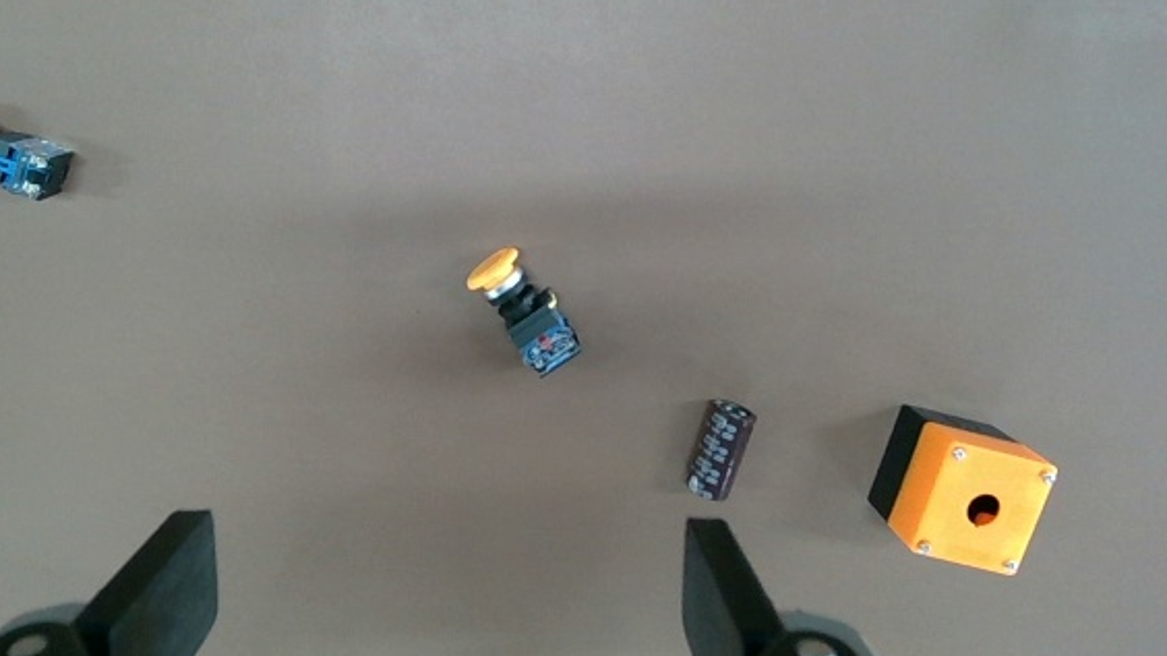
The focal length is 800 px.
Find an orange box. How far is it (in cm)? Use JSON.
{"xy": [963, 491], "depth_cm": 49.5}
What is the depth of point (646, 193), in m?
0.520
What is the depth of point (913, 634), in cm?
58.2
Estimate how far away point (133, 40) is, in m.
0.499
